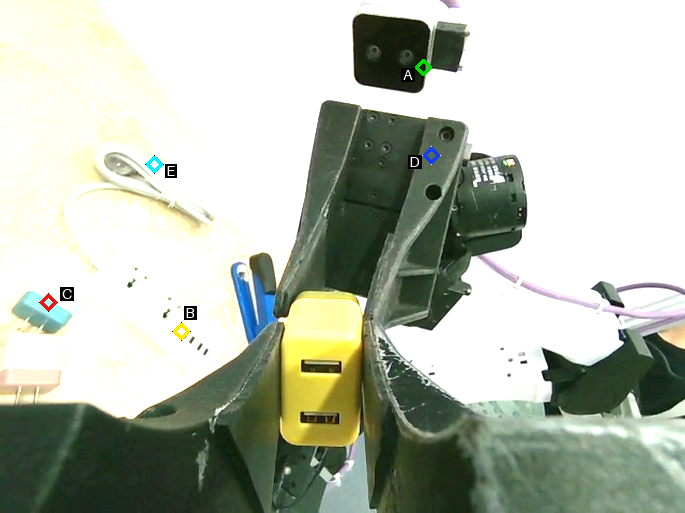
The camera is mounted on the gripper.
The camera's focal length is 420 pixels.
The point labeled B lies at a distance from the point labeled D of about 0.373 meters.
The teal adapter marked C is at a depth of 0.371 meters.
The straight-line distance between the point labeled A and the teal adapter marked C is 0.372 meters.
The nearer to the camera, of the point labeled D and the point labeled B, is the point labeled D.
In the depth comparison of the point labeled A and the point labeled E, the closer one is the point labeled A.
